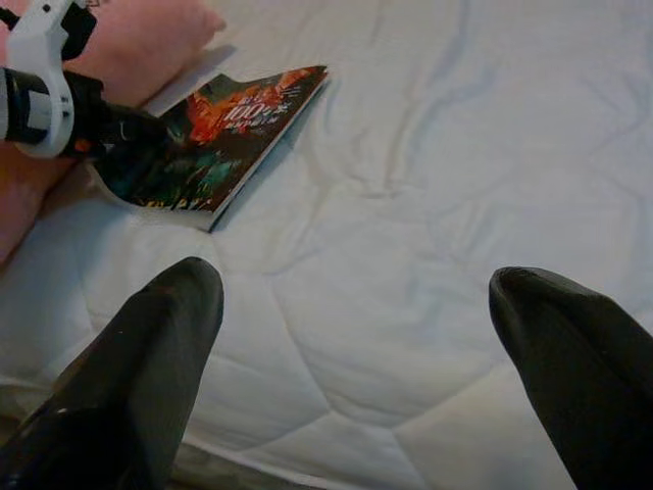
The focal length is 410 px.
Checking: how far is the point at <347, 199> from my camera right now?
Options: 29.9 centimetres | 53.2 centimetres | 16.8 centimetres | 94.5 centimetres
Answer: 29.9 centimetres
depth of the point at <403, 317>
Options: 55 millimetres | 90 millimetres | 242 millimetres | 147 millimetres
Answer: 242 millimetres
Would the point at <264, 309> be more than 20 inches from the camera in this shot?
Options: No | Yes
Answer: No
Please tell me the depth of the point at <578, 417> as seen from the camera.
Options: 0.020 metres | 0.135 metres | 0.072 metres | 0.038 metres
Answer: 0.072 metres
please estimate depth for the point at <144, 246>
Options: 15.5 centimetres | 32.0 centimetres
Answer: 32.0 centimetres
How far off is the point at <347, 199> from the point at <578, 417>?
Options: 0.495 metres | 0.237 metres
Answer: 0.237 metres
